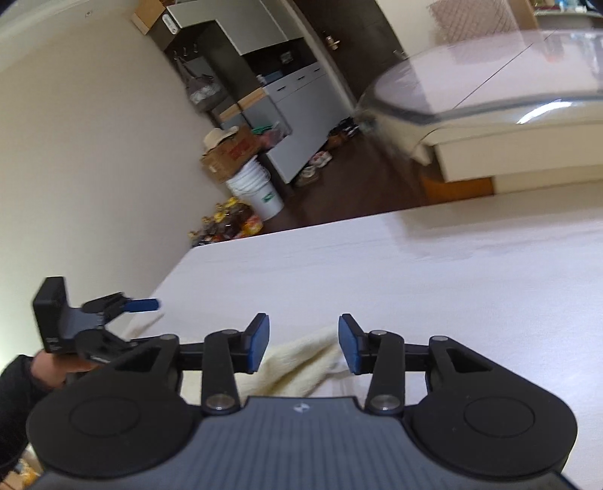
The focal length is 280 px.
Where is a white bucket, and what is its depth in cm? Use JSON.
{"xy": [260, 188], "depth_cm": 206.6}
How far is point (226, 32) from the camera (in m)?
1.747
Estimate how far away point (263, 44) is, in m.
2.057
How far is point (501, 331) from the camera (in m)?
0.143
